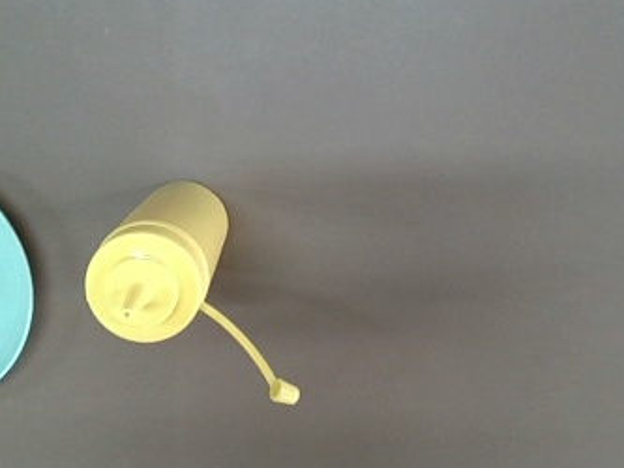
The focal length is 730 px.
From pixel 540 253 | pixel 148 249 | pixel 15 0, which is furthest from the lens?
pixel 540 253

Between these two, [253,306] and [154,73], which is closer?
[154,73]

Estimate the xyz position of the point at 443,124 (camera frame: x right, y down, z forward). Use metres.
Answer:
(0.093, -0.078, 0.523)

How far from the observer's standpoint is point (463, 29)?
1.667 feet

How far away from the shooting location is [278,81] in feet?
1.692

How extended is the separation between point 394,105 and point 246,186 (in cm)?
12.2

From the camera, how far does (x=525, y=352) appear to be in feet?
1.846

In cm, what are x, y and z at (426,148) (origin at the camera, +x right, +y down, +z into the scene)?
(8.2, -6.2, 52.7)

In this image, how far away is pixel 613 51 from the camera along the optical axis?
51.2 centimetres

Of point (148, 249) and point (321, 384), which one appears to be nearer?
point (148, 249)

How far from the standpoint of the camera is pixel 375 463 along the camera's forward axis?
58.5cm

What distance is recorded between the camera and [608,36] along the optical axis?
509mm

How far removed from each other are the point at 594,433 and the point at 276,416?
25.3cm

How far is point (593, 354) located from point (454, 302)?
11.7 cm

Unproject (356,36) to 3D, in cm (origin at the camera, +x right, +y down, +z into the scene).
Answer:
(3.1, -13.8, 50.9)

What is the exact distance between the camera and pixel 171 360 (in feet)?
1.853

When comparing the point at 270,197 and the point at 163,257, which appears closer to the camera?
the point at 163,257

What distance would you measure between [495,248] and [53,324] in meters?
0.344

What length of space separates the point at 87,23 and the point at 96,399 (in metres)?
0.289

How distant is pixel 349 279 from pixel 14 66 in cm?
29.0

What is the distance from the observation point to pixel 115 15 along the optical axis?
50.5cm

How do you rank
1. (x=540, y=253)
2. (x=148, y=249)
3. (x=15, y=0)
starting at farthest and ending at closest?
(x=540, y=253)
(x=15, y=0)
(x=148, y=249)

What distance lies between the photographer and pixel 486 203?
0.536m
